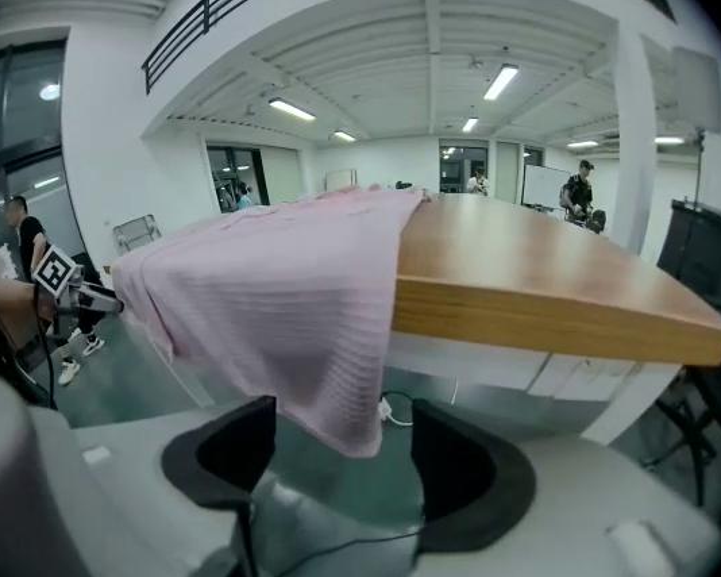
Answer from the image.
farther from lens, point [400, 129] or point [258, 149] = point [400, 129]
depth to point [412, 168] (cm) = 586
point [169, 207] to point [257, 162] straight line (cm) = 282
point-to-point distance point [506, 173]–point [258, 149] (cm) = 714
distance camera to point [466, 153] (cm) = 544
